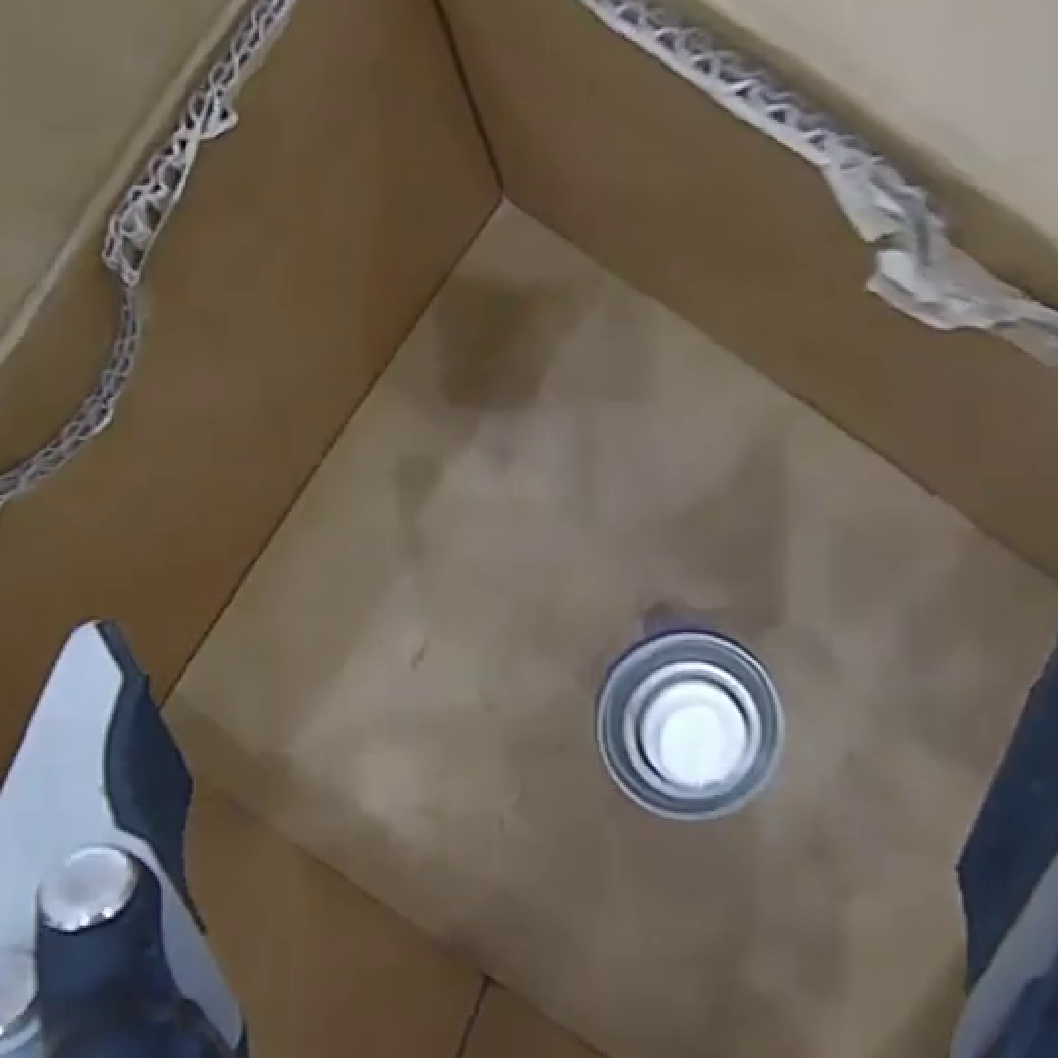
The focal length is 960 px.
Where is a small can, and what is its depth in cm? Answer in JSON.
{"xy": [689, 703], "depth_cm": 30.2}
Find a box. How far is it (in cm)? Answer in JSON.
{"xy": [925, 63], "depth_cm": 16.3}
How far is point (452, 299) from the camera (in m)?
0.323
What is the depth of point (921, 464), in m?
0.294
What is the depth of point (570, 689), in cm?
31.6
